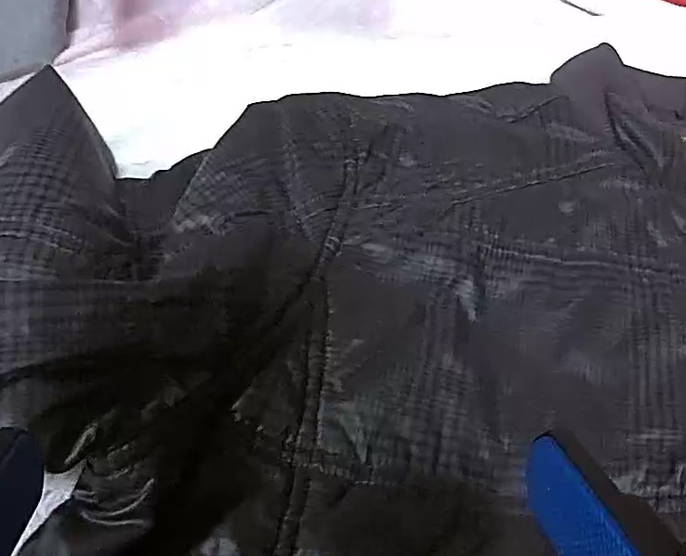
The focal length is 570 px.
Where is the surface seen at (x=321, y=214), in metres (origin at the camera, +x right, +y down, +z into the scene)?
(-0.009, -0.026, 0.237)

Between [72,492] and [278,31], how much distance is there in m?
0.392

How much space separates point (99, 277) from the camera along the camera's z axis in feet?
0.577

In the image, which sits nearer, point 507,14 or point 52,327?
point 52,327

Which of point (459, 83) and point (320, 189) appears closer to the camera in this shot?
point (320, 189)

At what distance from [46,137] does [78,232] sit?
58 millimetres

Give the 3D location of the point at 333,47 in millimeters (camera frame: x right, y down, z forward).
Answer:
(-5, -175, 410)

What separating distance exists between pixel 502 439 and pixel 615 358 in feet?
0.196

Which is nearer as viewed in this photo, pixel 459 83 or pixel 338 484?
pixel 338 484

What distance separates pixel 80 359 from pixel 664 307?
0.224 m

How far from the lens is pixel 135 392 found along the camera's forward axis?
0.159 meters

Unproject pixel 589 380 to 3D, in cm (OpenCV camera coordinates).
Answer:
(9.5, 3.9, 20.1)

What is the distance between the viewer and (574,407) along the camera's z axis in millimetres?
194

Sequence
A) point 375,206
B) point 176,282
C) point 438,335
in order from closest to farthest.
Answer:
point 176,282 < point 438,335 < point 375,206

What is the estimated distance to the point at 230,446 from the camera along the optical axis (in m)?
0.175

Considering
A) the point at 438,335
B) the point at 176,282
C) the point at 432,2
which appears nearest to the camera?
the point at 176,282

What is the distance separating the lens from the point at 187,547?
0.501 ft

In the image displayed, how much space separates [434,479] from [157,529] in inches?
3.49

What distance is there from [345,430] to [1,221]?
0.475 ft

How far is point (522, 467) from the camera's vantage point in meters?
0.180

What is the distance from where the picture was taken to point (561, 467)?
9.9 cm

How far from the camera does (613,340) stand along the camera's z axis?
210 millimetres

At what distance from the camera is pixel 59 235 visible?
0.182m
